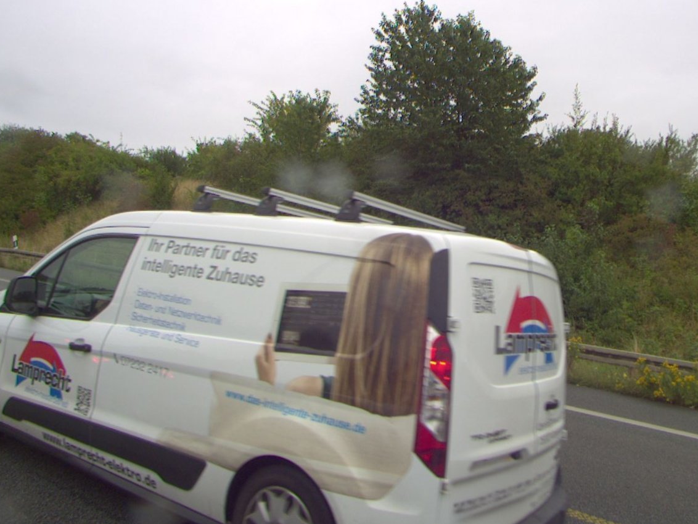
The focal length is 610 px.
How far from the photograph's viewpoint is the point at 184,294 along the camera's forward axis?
11.1ft

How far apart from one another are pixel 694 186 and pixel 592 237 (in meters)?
4.93

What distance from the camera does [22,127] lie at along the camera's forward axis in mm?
53587

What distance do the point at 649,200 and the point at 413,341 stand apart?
782 inches

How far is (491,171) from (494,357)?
20.4 m

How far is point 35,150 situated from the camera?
4162 centimetres

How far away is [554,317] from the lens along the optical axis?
273 cm

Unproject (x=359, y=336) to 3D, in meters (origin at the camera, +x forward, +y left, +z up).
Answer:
(2.64, -0.05, -0.31)

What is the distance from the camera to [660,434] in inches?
293

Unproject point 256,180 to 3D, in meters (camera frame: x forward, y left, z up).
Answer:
(28.30, 4.02, 3.49)

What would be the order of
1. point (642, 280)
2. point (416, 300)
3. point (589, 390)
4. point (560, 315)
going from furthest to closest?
point (642, 280), point (589, 390), point (560, 315), point (416, 300)

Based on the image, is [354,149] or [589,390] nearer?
[589,390]

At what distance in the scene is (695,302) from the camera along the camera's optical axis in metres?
15.2

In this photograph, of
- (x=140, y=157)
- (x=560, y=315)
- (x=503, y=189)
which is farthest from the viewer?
(x=140, y=157)

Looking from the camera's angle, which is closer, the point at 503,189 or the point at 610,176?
the point at 610,176

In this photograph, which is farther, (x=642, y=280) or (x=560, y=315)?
(x=642, y=280)

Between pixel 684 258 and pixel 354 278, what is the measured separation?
58.1ft

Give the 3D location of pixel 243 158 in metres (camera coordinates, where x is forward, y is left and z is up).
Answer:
(30.45, 4.92, 4.75)

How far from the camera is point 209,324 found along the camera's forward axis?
3207 millimetres

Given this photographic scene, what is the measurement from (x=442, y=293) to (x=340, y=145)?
1025 inches

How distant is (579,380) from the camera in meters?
2.97

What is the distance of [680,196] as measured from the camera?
1978 centimetres

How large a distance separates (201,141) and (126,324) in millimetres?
46766
